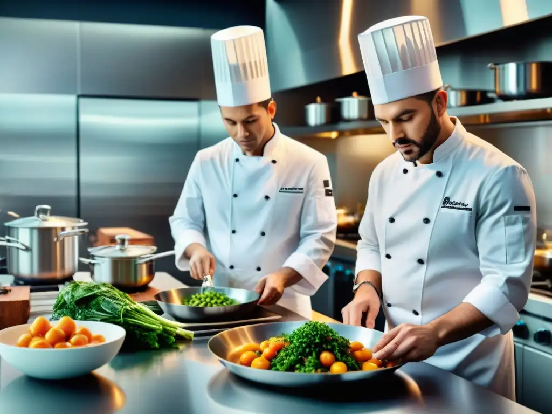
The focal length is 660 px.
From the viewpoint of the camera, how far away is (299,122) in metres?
5.14

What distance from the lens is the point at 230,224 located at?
9.11ft

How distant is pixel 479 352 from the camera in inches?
74.6

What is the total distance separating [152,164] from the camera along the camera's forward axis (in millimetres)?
5273

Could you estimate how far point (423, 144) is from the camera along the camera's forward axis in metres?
1.84

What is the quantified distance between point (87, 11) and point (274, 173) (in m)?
2.93

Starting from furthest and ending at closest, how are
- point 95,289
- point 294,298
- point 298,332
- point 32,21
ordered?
point 32,21, point 294,298, point 95,289, point 298,332

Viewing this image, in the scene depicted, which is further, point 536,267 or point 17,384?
point 536,267

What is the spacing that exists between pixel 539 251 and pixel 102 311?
2.06m

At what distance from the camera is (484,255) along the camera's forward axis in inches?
70.2

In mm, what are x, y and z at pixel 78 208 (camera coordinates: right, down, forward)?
(-1523, 15, 5059)

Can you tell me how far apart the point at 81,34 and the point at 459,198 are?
3.86 metres

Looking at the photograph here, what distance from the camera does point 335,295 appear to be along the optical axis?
418cm

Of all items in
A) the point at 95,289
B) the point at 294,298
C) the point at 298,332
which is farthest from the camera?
the point at 294,298

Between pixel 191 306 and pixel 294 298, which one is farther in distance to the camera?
pixel 294 298

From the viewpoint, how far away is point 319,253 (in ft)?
8.45

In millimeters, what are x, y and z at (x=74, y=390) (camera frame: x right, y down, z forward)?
(-443, 402, 1440)

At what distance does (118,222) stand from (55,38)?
4.79ft

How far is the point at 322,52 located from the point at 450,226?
8.92 ft

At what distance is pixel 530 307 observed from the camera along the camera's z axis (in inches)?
104

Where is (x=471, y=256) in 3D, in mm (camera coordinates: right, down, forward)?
(555, 140, 1860)

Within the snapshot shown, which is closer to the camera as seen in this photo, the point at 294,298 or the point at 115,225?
the point at 294,298

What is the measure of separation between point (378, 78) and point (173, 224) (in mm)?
1254
